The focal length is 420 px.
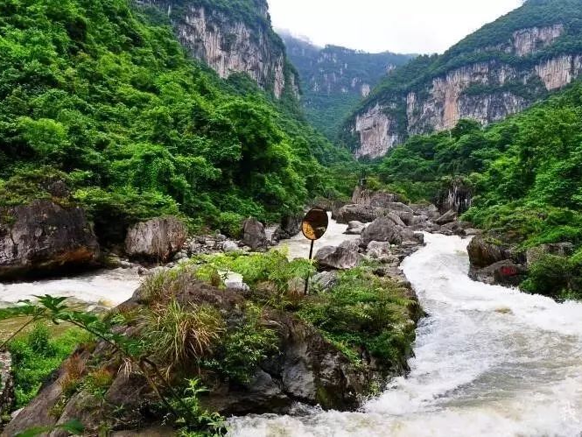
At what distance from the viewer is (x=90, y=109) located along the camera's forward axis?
70.9ft

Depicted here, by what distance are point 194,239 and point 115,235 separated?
3.10m

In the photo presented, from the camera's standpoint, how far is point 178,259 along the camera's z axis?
15592 mm

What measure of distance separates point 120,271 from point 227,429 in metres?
10.3

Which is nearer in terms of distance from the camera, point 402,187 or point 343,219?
point 343,219

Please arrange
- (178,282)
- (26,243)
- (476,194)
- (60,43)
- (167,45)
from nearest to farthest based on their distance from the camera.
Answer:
1. (178,282)
2. (26,243)
3. (60,43)
4. (476,194)
5. (167,45)

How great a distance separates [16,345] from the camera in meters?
7.21

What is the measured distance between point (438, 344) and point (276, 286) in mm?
4153

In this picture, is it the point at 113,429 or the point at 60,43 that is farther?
the point at 60,43

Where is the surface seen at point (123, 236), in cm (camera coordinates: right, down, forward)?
(-624, 66, 1590)

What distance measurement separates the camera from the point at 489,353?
8.43 m

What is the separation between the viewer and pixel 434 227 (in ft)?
106

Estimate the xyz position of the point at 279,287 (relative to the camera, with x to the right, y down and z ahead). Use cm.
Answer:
(-20, 123, 741)

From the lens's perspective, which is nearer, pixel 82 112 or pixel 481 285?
pixel 481 285

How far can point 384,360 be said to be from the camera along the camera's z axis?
7052mm

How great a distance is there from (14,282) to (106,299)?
2.90 metres

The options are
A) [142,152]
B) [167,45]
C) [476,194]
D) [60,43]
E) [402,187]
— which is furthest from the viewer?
[402,187]

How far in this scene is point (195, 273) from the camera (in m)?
7.03

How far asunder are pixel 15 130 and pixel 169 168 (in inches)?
224

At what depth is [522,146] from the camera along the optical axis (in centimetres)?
2791

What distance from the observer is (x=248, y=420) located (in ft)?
16.9

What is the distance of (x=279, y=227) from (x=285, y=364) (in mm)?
19014

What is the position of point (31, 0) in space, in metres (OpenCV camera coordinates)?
(-15.72, -13.25, 26.10)
